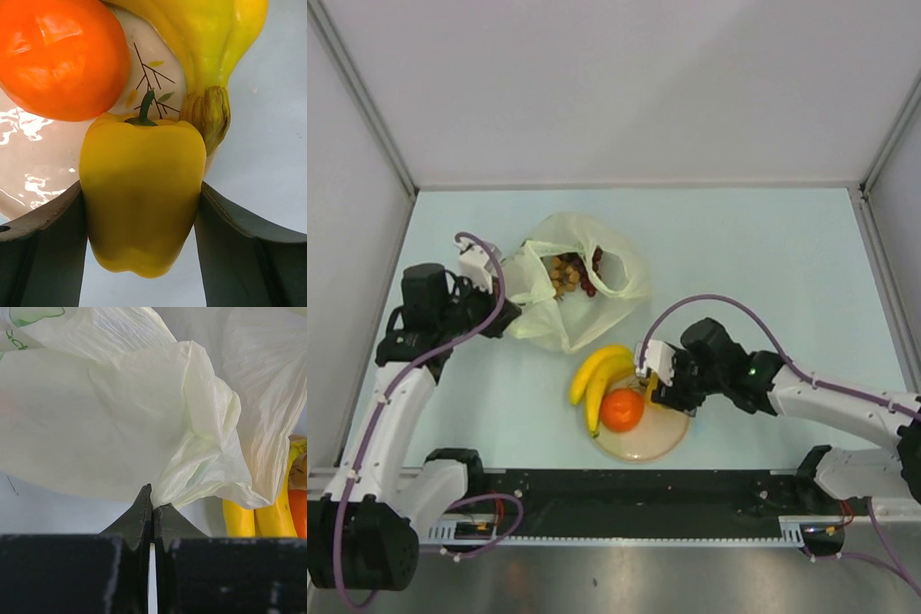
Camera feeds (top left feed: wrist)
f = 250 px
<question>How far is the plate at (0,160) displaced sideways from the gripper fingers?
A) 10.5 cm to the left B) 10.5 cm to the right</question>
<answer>A</answer>
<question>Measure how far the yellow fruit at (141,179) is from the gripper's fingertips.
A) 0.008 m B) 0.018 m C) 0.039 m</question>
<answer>C</answer>
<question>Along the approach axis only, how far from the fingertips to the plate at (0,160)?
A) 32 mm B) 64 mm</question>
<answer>A</answer>
